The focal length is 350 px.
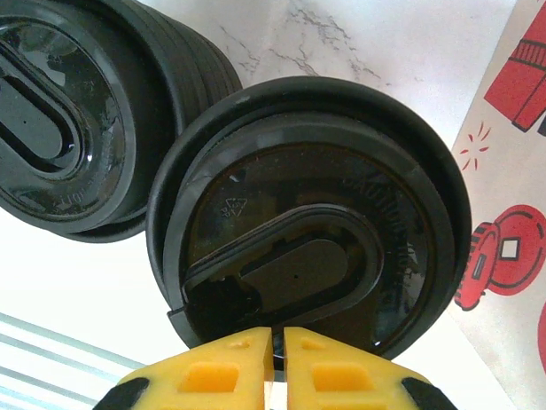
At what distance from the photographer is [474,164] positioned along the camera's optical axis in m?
0.168

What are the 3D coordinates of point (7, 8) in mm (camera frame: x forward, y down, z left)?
(96, -54, 73)

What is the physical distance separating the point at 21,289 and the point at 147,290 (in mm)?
89

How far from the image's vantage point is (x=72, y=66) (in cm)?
9.9

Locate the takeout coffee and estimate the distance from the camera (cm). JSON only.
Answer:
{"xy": [311, 214], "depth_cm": 7.8}

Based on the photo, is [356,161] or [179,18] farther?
[179,18]

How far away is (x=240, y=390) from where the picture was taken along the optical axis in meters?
0.060

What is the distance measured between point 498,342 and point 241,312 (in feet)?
0.318

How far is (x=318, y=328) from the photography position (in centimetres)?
8.8

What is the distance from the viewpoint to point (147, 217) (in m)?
0.093

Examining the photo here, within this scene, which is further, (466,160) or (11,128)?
(466,160)

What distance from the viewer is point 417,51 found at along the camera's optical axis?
17.9 cm

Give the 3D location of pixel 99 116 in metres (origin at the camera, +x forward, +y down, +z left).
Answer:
(0.103, -0.026, 0.051)

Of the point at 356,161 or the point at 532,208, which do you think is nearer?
the point at 356,161

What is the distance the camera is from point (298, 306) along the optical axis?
8.6 centimetres

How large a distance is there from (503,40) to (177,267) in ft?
0.620

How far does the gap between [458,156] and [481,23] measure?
2.60 inches

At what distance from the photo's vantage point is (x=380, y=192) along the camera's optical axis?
0.077m
